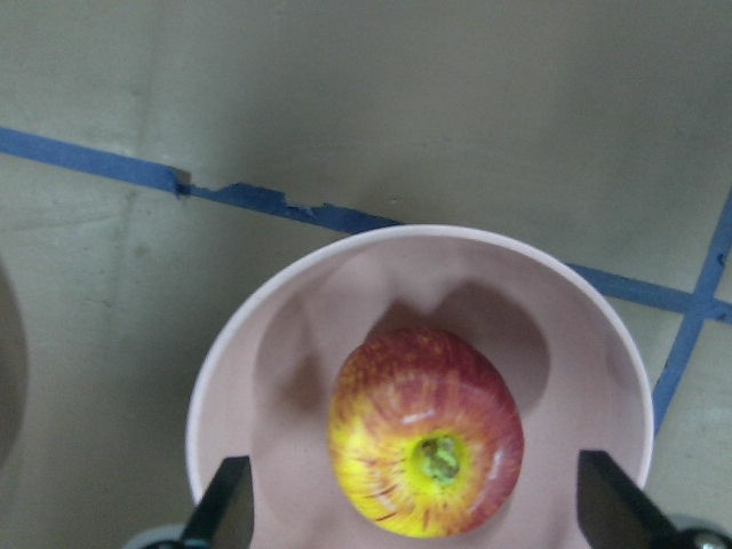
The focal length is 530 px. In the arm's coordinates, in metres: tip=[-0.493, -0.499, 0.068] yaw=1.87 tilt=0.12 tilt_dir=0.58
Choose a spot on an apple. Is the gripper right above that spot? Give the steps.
Apple: pixel (426, 447)
Spot straight below the gripper: (406, 446)
Gap right in the image ≈ 0.007 m
Gap up in the image ≈ -0.002 m
Image right, in the arm's axes = (cos(yaw), sin(yaw)) = (cos(1.87), sin(1.87)) = (-0.295, 0.956)
Image up, in the arm's axes = (-sin(yaw), cos(yaw)) = (-0.956, -0.295)
Move = gap right × image right + gap up × image up = 0.007 × (-0.295, 0.956) + (-0.002) × (-0.956, -0.295) = (0.000, 0.007) m
New position = tip + move = (-0.493, -0.499) + (0.000, 0.007) = (-0.493, -0.492) m
Distance to move = √(0.000² + 0.007²) = 0.007 m
Lined up (within 0.02 m)? 0.007 < 0.02, so yes
